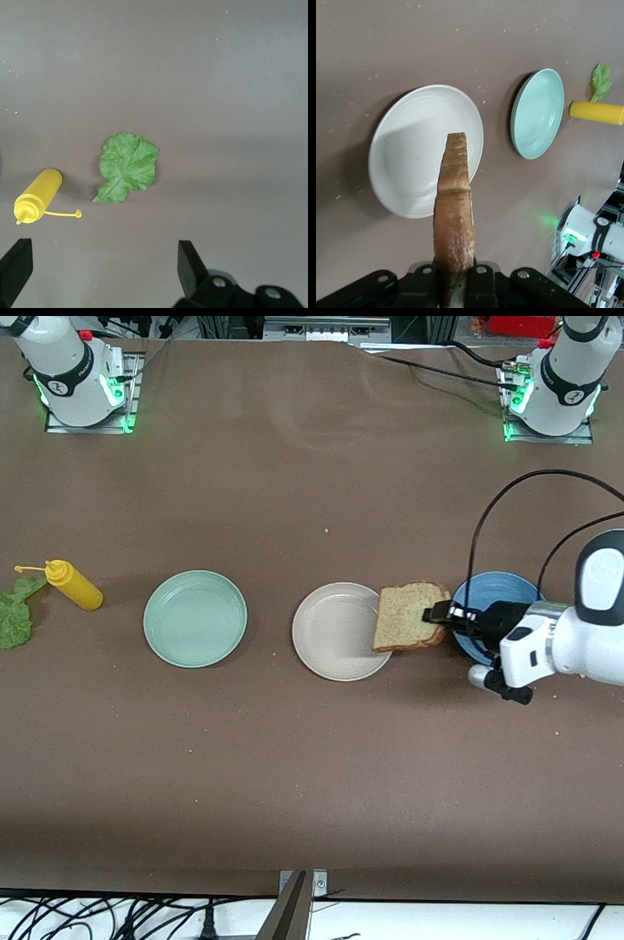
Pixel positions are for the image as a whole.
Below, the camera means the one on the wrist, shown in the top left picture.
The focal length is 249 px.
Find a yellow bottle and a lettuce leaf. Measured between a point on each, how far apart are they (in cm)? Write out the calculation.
Yellow bottle: at (38, 195), depth ≈ 39.5 cm
Lettuce leaf: at (127, 165), depth ≈ 49.8 cm
Difference in the image plane ≈ 15.1 cm
Depth difference = 49.8 − 39.5 = 10.3 cm
Total distance = √(difference in the image plane² + depth difference²) = √(15.1² + 10.3²) = 18.3 cm
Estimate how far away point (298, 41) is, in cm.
44.4
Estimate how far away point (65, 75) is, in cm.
46.6
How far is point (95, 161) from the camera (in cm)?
51.1
